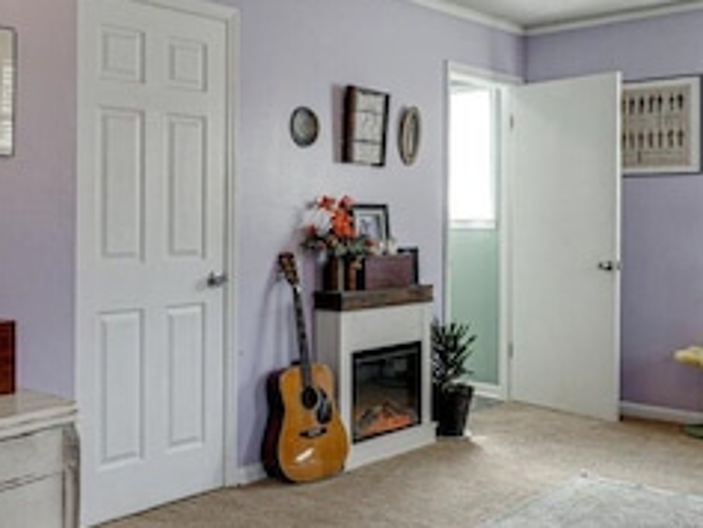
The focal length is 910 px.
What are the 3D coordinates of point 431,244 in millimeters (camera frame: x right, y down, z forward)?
(449, -115, 5190)

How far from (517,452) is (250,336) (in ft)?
5.04

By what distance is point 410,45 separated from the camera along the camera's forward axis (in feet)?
16.4

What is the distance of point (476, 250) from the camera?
20.1ft

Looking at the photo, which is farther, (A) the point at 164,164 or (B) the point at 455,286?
(B) the point at 455,286

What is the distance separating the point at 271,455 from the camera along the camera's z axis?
413 cm

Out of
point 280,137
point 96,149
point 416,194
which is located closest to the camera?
point 96,149

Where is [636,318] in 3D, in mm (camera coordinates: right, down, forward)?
(1699, 323, 5527)

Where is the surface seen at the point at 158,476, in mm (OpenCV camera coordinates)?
(-801, 872, 3740)

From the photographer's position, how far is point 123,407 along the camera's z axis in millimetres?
3607

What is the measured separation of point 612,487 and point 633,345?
5.53 feet

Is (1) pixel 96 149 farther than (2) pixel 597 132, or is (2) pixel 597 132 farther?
(2) pixel 597 132

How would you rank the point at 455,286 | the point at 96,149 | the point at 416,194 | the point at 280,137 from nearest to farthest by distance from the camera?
the point at 96,149 → the point at 280,137 → the point at 416,194 → the point at 455,286

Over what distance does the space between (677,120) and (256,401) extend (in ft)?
9.83

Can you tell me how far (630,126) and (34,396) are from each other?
430 cm

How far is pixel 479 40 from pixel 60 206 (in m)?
3.51

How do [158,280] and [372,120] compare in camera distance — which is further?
[372,120]

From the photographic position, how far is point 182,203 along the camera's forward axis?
380cm

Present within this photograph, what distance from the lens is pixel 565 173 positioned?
17.9 feet

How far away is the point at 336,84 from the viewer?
4514 mm

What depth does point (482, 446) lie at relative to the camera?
4.77 m

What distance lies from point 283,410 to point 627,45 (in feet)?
10.3

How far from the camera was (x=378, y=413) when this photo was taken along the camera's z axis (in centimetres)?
455
